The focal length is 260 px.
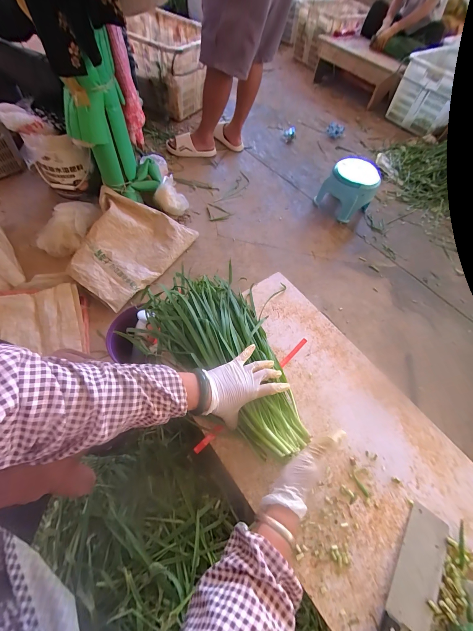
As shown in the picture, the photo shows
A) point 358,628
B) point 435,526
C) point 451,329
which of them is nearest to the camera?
point 358,628

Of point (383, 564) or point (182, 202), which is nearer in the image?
point (383, 564)

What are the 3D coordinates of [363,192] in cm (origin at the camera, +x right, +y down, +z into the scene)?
(65.1, -62.7, 133.5)

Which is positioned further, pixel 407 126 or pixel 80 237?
pixel 407 126

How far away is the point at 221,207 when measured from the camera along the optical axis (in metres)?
1.401

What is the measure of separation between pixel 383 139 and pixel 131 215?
209.2cm

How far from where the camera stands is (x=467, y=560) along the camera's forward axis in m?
0.443

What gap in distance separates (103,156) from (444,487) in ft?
4.548

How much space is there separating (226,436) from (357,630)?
1.108 ft

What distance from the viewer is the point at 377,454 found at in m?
0.521

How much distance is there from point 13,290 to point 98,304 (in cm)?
28.9

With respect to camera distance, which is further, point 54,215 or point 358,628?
point 54,215

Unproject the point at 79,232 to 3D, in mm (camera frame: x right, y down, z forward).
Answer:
(-632, -333, 1048)

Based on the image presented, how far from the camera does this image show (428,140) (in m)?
2.007

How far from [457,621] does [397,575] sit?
8.9cm

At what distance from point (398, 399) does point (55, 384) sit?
65.5 cm

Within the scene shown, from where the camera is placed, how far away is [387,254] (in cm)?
131.5

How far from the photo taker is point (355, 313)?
1.099m

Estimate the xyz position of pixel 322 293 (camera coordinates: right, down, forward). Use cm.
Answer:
(37.5, -9.8, 113.9)

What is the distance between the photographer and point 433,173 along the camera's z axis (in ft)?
5.352

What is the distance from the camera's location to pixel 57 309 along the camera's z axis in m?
0.909

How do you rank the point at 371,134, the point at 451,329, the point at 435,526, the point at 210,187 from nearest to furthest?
the point at 435,526 < the point at 451,329 < the point at 210,187 < the point at 371,134

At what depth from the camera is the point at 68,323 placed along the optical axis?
0.912 m
